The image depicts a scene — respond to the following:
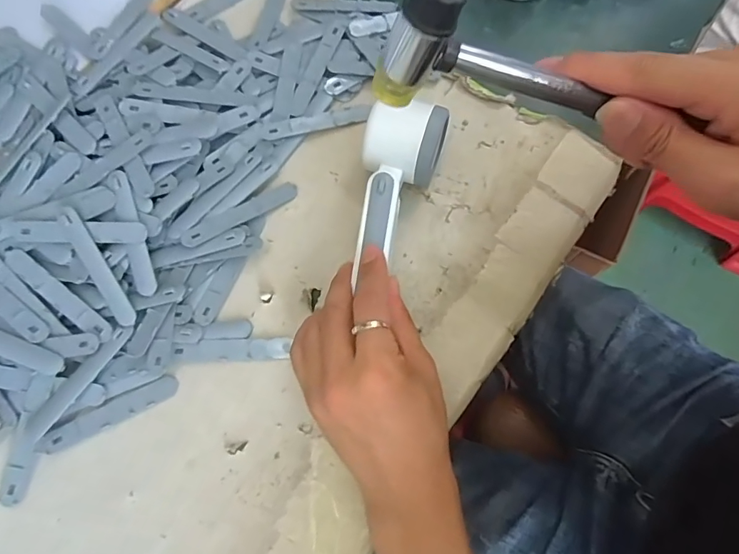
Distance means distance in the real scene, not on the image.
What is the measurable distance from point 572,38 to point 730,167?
0.825 ft

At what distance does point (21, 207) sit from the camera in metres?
0.330

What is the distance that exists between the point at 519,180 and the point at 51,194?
0.354 meters

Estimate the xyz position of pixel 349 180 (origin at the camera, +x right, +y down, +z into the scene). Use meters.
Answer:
(-0.016, -0.078, 0.370)

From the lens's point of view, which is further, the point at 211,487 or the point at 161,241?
the point at 161,241

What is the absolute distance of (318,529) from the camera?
0.296m

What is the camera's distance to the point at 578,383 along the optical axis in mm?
492

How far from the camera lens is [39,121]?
354 mm

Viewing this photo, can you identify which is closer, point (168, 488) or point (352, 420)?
point (352, 420)

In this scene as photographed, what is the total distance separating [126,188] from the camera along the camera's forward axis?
0.336 meters

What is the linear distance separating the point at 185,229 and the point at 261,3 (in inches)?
9.20

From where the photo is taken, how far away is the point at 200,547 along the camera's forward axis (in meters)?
0.296

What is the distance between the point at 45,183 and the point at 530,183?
0.368 meters

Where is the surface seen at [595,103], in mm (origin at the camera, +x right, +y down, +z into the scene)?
(113, -87, 227)

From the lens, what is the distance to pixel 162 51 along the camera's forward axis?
14.94 inches

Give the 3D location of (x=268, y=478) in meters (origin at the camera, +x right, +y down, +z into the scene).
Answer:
(-0.069, 0.137, 0.309)

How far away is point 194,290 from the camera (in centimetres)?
34.1

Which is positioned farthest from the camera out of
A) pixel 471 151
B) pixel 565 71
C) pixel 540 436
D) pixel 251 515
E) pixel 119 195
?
pixel 540 436

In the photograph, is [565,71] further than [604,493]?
No

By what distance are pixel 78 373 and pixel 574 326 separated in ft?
1.548

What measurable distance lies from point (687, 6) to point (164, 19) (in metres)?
0.464

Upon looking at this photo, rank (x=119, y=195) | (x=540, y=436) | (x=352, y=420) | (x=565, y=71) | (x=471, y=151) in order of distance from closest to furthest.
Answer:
1. (x=565, y=71)
2. (x=352, y=420)
3. (x=119, y=195)
4. (x=471, y=151)
5. (x=540, y=436)

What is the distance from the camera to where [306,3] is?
0.411 metres
